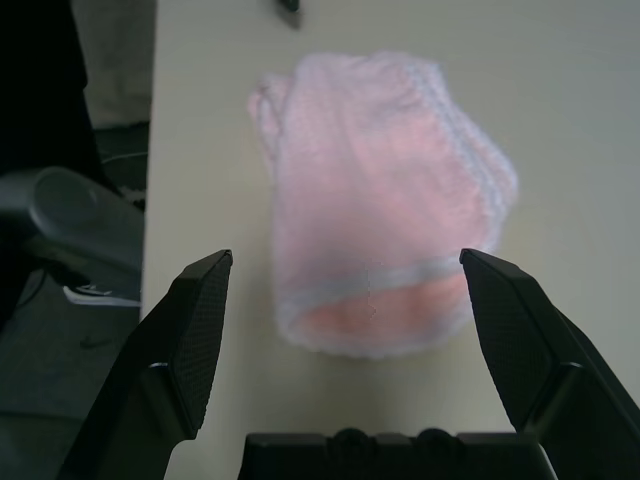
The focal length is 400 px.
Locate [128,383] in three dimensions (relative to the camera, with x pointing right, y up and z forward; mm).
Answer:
(-35, -27, 74)

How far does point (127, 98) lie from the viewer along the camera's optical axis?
109.8cm

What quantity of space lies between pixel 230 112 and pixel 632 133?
0.918 ft

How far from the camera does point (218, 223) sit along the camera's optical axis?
22.0 centimetres

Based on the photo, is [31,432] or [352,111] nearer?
[352,111]

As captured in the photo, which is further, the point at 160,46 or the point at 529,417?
the point at 160,46

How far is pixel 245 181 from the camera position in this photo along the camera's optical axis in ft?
0.78

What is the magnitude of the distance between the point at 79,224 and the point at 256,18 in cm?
25.3

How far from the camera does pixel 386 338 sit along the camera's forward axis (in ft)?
0.62

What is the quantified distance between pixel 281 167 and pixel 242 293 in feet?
0.28

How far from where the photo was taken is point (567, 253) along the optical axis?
0.715ft

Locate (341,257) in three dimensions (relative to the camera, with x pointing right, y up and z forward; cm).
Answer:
(1.4, -0.9, 20.8)

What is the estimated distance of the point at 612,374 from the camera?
72 millimetres

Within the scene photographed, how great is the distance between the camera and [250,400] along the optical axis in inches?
6.70

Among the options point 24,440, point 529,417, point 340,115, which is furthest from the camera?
point 24,440

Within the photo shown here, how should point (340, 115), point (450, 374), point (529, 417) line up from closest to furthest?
point (529, 417), point (450, 374), point (340, 115)

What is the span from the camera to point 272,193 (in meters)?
0.23

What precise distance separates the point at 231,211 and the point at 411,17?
0.796 feet

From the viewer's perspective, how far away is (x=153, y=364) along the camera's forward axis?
7.8 cm

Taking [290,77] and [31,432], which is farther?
[31,432]

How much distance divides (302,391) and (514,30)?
342 mm

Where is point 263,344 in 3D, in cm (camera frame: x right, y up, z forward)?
(-2.4, -4.9, 18.5)

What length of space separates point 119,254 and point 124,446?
401mm
